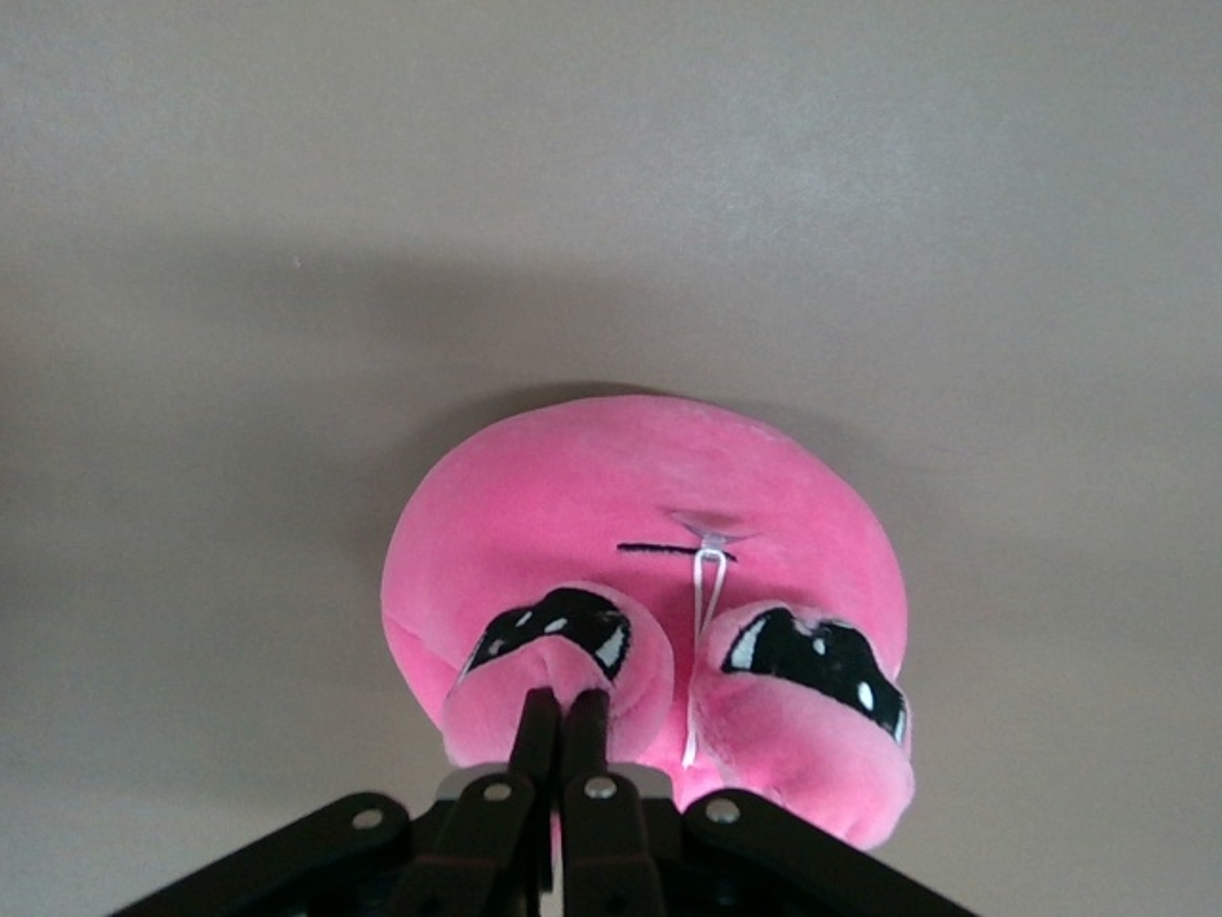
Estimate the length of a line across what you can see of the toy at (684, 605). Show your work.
Actual size ~ 18.7 cm
Edges: (392, 545), (902, 650)
Size in the image = sqrt((902 - 392)**2 + (650 - 545)**2) = 521 px
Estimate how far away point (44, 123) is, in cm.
28.7
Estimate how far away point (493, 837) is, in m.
0.105
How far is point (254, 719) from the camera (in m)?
0.369
